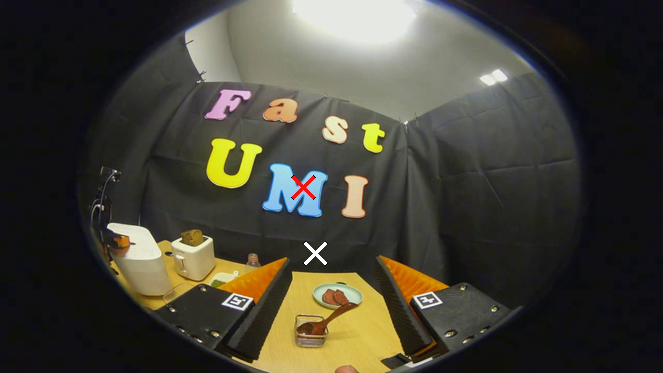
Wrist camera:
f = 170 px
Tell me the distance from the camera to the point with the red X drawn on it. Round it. 97 cm
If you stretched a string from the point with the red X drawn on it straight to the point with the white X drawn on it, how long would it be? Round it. 45 cm
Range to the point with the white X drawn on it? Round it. 92 cm
